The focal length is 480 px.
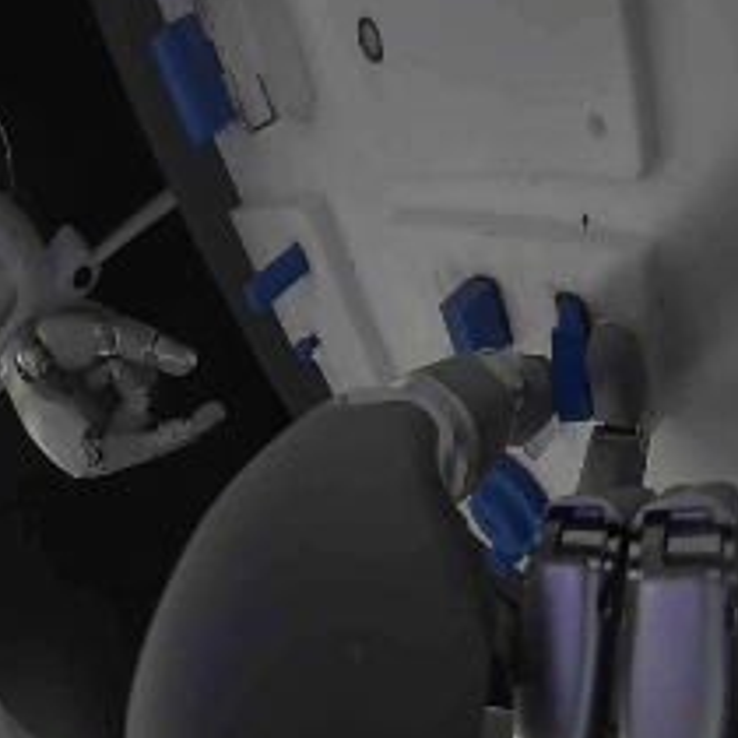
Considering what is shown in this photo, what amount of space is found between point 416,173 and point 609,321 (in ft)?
0.26

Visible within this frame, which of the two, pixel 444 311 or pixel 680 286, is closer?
pixel 680 286

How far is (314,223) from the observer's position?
258 millimetres

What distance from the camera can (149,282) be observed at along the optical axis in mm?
1464

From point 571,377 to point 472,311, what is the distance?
0.137 feet

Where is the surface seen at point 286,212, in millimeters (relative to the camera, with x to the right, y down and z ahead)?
(-49, -72, 278)

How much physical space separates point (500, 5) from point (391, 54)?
1.91 inches

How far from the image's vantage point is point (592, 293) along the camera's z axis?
0.12 meters

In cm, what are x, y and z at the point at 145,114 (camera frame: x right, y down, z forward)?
(-30.0, -26.4, 58.5)

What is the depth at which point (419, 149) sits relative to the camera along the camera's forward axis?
15.7cm

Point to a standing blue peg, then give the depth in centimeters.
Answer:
(578, 349), 12.5 centimeters

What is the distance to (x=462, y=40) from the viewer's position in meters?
0.12

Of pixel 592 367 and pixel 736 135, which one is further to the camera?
pixel 592 367

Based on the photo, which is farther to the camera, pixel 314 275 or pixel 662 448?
pixel 314 275

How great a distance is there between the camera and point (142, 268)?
1.47 metres

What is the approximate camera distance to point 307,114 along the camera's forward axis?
0.743 feet

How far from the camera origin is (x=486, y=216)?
0.512ft

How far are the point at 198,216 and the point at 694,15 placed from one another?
0.60 m
